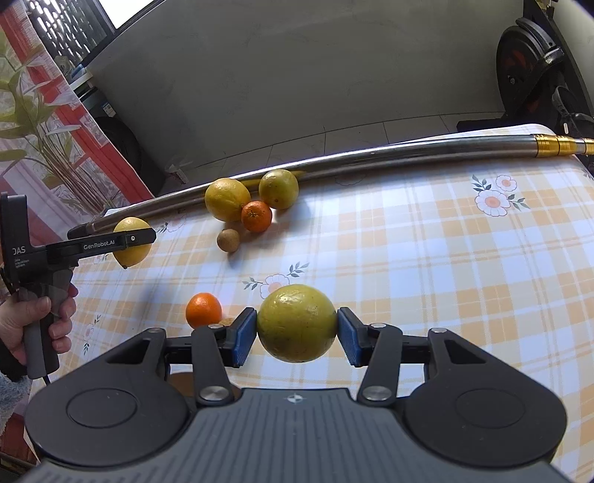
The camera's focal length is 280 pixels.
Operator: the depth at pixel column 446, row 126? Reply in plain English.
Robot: It's 1.052 m away.
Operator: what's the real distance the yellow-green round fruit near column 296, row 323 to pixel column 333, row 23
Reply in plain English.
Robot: Approximately 1.218 m.
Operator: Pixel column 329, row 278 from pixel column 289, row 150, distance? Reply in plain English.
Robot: Around 1.208 m.
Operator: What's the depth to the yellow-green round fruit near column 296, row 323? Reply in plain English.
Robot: I'd estimate 0.126 m.
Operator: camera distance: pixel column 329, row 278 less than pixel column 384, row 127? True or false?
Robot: true
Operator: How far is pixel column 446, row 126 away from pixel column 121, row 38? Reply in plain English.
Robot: Around 1.681 m, point to point.
